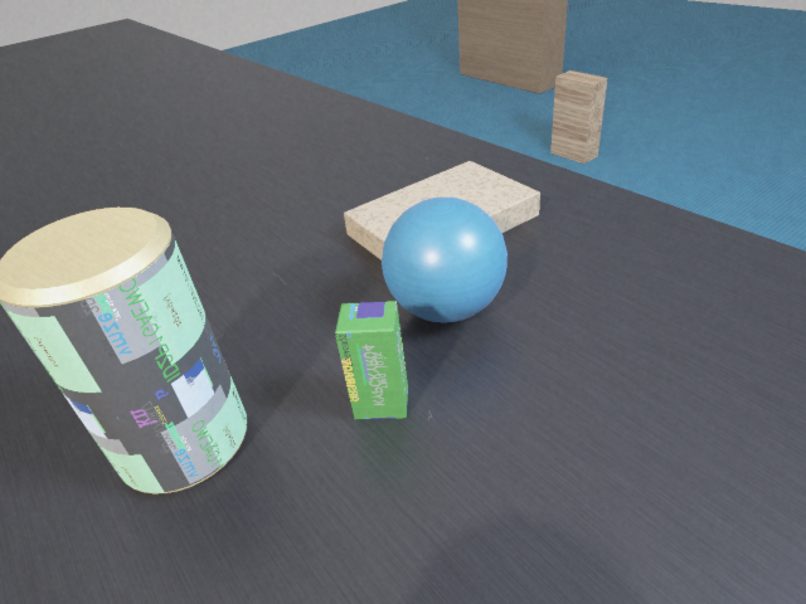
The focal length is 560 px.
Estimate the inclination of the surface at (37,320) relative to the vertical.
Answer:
0°.
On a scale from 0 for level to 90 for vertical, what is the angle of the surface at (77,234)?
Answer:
0°.
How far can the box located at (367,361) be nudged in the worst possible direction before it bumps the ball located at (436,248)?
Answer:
3 cm.
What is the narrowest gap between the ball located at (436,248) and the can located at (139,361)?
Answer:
10 cm.
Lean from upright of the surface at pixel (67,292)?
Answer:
46°.
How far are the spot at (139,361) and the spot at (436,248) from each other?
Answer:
15 cm.
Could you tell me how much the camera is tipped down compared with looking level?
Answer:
38°.
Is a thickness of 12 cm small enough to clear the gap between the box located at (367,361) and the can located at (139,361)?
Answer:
No.
